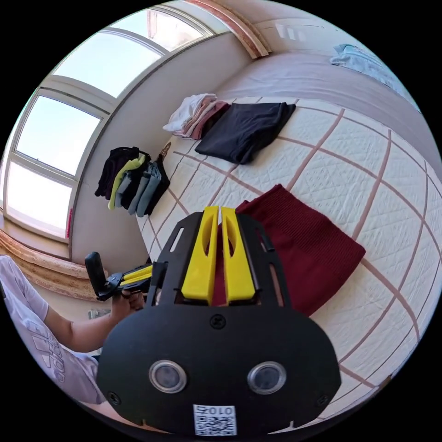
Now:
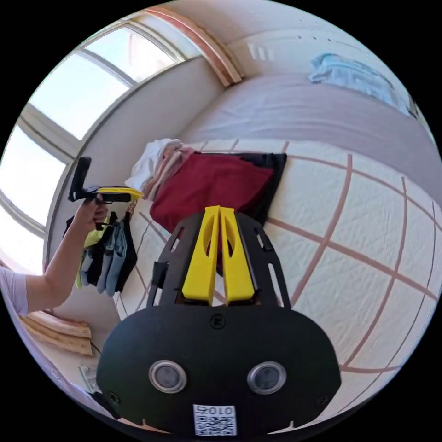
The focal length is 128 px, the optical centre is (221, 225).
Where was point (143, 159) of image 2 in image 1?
[182, 108]
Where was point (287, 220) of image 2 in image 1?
[290, 137]
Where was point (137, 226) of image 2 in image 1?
[171, 161]
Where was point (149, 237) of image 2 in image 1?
[184, 164]
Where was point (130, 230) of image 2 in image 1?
[163, 166]
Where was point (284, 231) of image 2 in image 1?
[289, 142]
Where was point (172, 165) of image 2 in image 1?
[208, 111]
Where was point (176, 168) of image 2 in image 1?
[211, 113]
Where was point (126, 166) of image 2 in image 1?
[162, 118]
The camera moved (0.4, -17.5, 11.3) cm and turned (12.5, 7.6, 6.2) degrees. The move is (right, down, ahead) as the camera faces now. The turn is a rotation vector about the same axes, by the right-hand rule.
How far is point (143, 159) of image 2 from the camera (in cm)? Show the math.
In image 1: (182, 108)
Lens distortion: too large to triangulate
Depth ≈ 44.5 cm
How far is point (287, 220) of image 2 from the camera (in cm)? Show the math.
In image 1: (290, 137)
Lens distortion: too large to triangulate
Depth ≈ 21.6 cm
